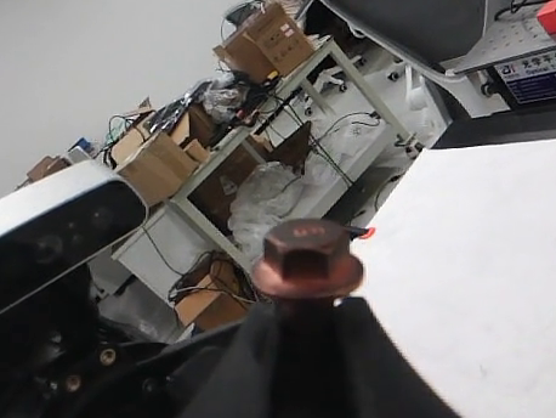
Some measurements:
- What's the depth to the point at x=113, y=237?
- The camera is 9.0 inches from the point at x=113, y=237.
- Find the distance between the point at x=344, y=150 and the point at x=0, y=109.
- Close to 86.3 inches.
- Where along the depth axis is the point at x=344, y=150, counting from the camera?
- It's 116.8 inches away.
- In terms of distance to the camera, which is greater: the point at x=540, y=34 or the point at x=461, y=328?
- The farther one is the point at x=540, y=34.
- Where along the depth axis is the point at x=0, y=109, counting from the camera?
- It's 147.1 inches away.
- Between the point at x=125, y=199 and the point at x=211, y=84, which is at greater depth?
- The point at x=211, y=84 is further.
